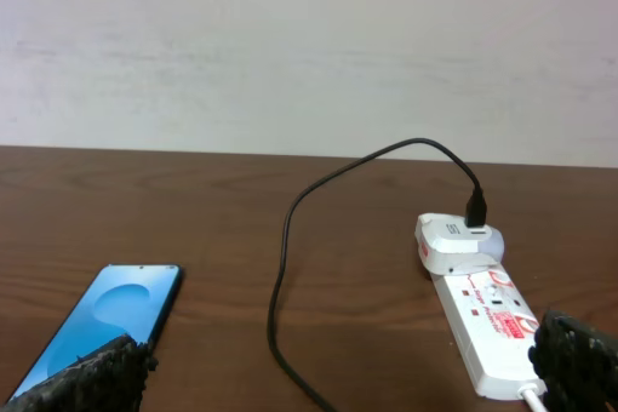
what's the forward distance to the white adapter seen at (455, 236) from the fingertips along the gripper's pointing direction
approx. 220 millimeters
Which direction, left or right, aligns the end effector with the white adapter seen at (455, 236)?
right
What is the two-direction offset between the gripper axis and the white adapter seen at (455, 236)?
108 millimeters right and 80 millimeters down
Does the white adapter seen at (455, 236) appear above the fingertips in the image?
yes
